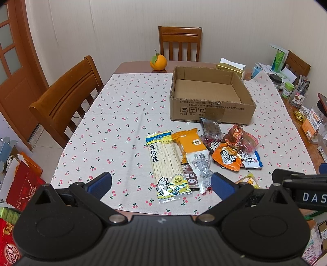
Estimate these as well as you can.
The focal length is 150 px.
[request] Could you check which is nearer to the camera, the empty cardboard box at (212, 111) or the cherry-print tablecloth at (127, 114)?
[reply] the empty cardboard box
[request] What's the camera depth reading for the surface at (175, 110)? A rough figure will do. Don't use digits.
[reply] forty-one centimetres
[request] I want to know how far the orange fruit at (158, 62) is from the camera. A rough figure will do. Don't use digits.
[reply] sixty-four centimetres
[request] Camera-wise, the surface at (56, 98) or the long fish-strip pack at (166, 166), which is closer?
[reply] the long fish-strip pack at (166, 166)
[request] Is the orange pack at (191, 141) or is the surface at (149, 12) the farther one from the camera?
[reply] the surface at (149, 12)
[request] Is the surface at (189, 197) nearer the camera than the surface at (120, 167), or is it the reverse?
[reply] the surface at (189, 197)
